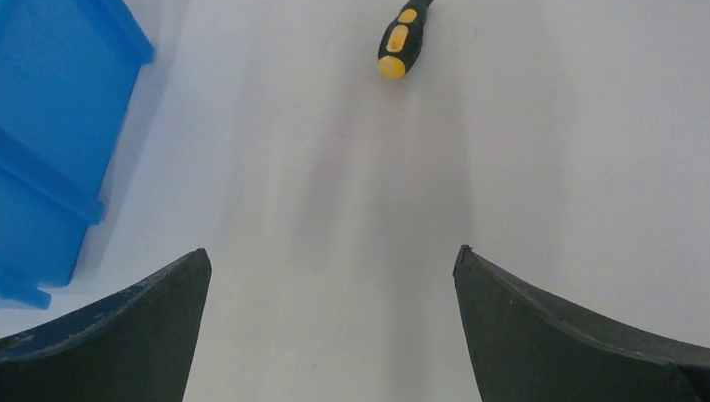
Question: How far off is the spot at pixel 521,216 from whoever took this picture? No need to be exact.
Answer: I'd estimate 9 inches.

Question: How far apart are the spot at pixel 402,93 and the spot at pixel 521,216 in real space, point to point? No need to be exact.
Answer: roughly 4 inches

Question: Which lies at a shorter distance from the camera: the spot at pixel 521,19 or the spot at pixel 487,286?
Answer: The spot at pixel 487,286, by the look of it.

